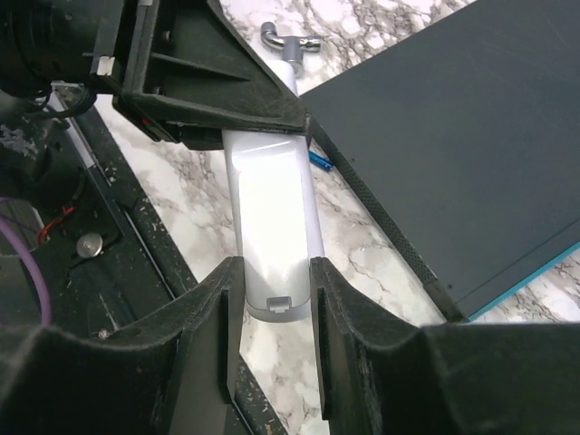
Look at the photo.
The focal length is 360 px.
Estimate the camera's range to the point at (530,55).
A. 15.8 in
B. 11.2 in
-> A
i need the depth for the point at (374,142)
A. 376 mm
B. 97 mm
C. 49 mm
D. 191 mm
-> A
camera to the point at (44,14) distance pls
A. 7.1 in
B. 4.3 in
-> A
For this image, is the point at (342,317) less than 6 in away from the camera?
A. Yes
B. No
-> A
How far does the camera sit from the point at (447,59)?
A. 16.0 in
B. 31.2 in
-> A
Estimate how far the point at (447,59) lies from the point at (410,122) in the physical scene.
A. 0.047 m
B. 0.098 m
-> B
